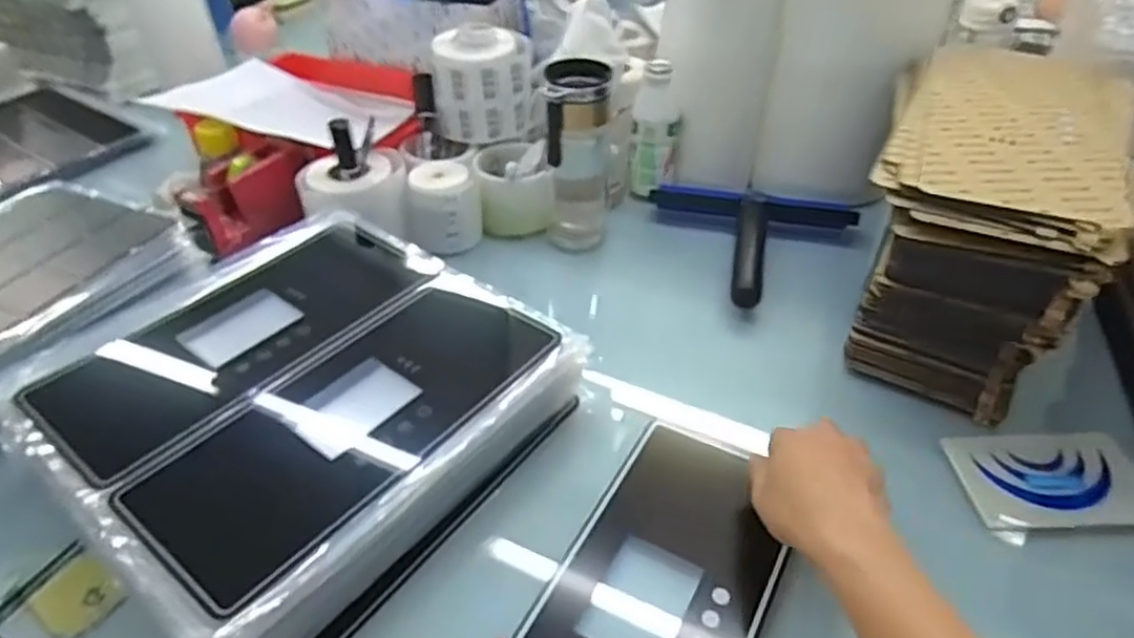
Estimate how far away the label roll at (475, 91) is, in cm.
79.3
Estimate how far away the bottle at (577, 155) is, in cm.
73.5
